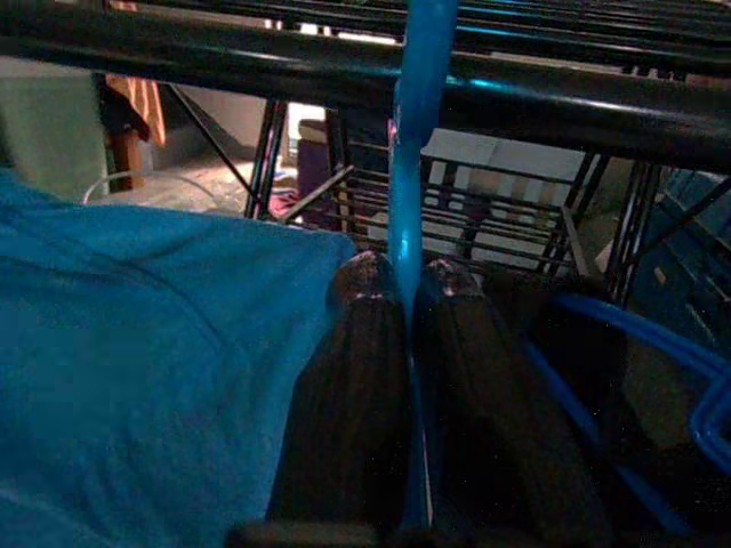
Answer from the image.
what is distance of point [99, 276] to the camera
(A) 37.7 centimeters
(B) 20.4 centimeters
(B) 20.4 centimeters
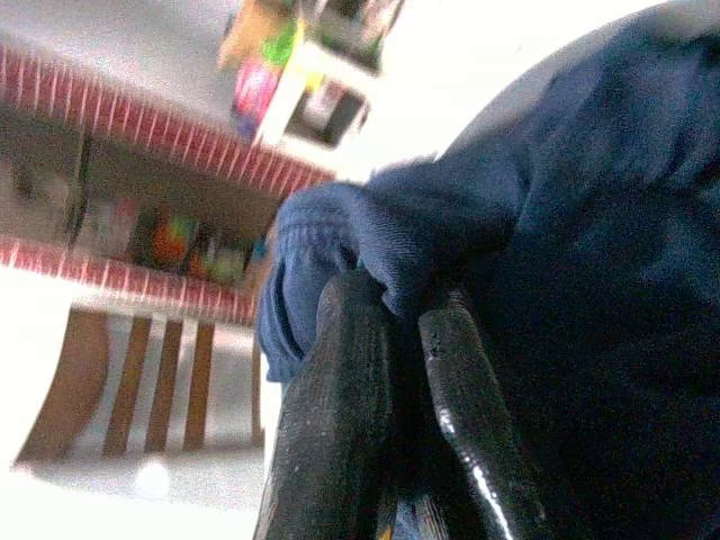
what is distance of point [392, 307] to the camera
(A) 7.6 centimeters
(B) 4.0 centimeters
(A) 7.6 centimeters
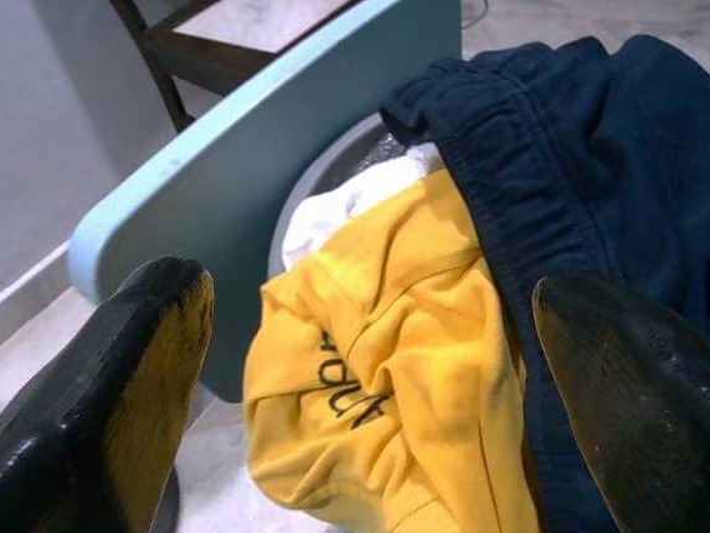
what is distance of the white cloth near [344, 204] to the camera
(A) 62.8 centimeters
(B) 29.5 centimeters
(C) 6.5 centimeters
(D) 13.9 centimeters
(B) 29.5 centimeters
